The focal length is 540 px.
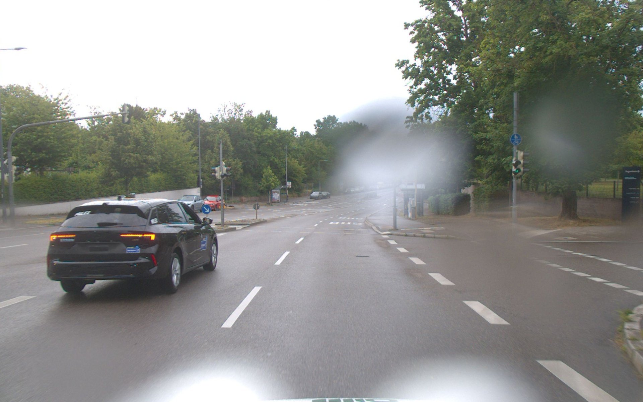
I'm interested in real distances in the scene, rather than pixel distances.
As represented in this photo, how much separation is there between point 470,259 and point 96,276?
951 centimetres

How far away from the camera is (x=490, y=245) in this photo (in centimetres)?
1783

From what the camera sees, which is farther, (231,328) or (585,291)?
(585,291)

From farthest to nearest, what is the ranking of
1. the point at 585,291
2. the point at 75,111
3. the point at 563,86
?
1. the point at 75,111
2. the point at 563,86
3. the point at 585,291

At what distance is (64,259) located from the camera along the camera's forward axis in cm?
662

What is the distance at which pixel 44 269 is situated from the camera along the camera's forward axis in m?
6.73

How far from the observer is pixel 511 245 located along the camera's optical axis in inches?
696

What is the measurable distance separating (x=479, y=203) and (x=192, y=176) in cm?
4526

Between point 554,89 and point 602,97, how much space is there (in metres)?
2.54

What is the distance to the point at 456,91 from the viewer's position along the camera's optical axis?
38232 millimetres

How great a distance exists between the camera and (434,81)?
3829 centimetres

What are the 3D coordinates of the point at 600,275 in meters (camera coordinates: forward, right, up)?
(11.27, 5.71, -1.55)

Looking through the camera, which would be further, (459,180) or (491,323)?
(459,180)

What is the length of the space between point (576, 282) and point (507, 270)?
1.86 meters

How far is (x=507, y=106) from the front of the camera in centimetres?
2577

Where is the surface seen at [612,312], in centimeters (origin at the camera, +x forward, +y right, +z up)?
(756, 399, -153)

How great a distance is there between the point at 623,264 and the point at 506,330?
8.11 meters

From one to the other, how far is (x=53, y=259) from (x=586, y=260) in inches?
472

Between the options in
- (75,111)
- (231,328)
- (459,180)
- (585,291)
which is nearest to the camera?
(231,328)

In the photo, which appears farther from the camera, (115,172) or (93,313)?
(115,172)

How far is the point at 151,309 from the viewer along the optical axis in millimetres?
7438

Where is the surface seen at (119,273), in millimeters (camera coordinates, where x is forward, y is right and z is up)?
(6698, -2570, -892)

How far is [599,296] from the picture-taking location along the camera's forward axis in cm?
884
